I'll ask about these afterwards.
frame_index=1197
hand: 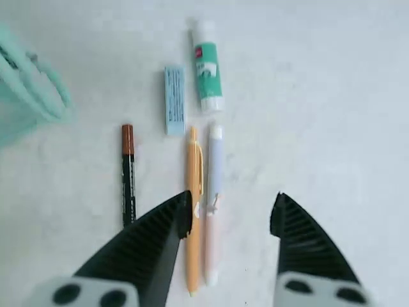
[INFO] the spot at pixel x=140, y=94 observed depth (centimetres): 25.9
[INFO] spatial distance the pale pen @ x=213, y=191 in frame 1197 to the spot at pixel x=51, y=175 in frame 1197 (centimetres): 13.9
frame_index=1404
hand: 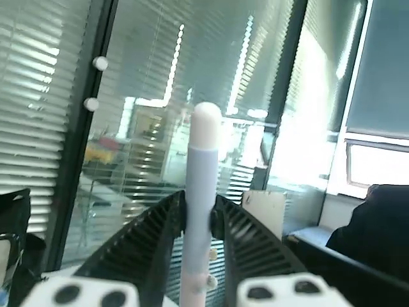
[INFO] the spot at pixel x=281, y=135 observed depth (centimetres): 150.4
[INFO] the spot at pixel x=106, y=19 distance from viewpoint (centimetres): 73.2
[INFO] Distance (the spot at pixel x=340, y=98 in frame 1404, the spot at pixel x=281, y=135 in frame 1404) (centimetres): 76.3
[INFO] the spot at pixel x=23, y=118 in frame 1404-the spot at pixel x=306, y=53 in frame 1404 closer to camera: spot at pixel x=23, y=118 in frame 1404
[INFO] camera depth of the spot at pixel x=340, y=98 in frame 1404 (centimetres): 198.4
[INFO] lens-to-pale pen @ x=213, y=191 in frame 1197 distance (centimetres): 27.0
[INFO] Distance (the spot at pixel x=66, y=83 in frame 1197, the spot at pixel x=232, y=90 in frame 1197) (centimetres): 14.6
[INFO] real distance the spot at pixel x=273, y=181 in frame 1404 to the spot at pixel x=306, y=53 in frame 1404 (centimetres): 69.7
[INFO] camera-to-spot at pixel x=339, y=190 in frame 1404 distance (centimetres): 205.9
